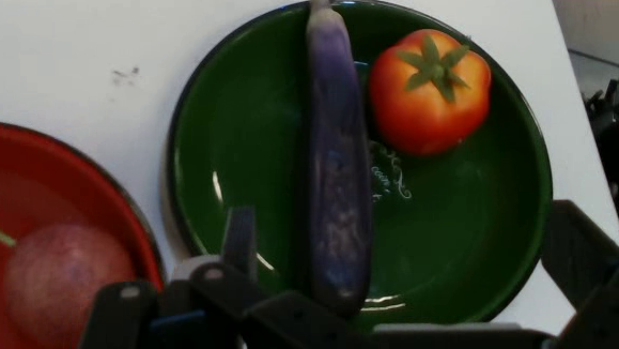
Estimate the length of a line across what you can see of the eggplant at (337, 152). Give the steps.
Real size ≈ 3.4 cm
Opposite edges: (308, 152), (368, 152)
Size in the image = 368 - 308 = 60 px
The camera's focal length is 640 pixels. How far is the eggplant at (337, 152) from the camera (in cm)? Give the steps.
Distance from the camera = focal length · real size / size in the image = 640 · 3.4 / 60 = 36.3 cm
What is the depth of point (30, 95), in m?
0.42
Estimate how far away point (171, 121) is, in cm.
38.1
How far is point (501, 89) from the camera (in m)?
0.41
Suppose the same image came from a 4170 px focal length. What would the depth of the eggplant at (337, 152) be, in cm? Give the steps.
Distance from the camera = focal length · real size / size in the image = 4170 · 3.4 / 60 = 236.3 cm
